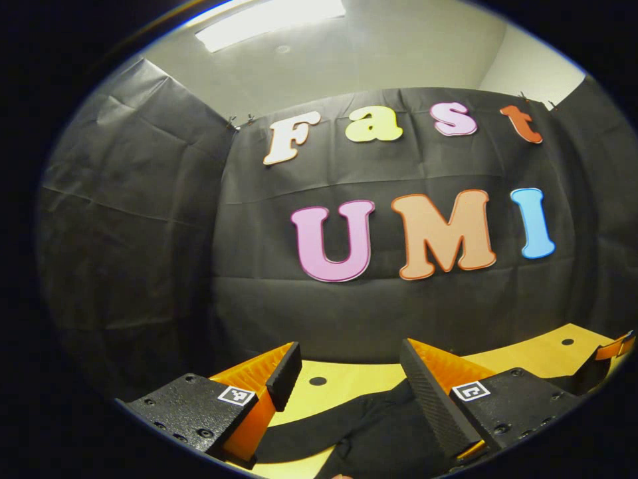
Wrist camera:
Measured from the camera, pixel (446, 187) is 0.575 metres away.
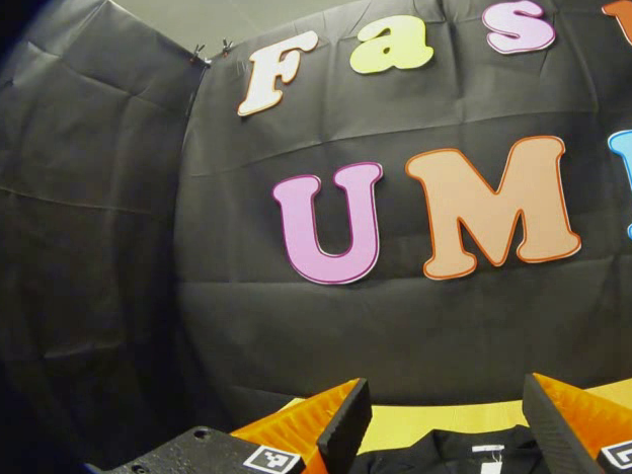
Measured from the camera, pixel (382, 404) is 0.662 metres away.
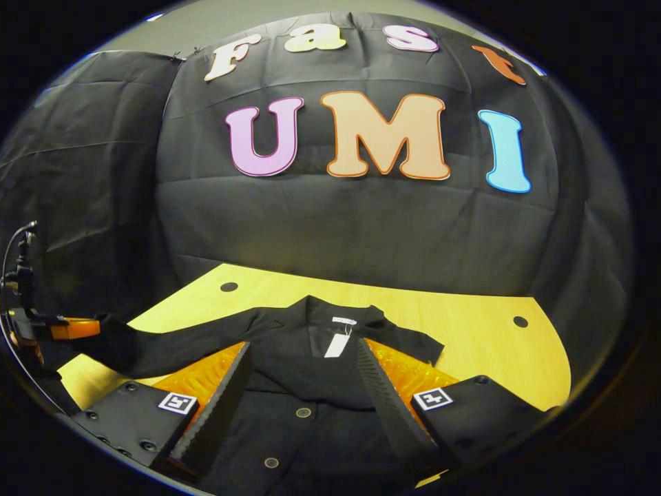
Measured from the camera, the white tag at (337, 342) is 0.414 metres away.
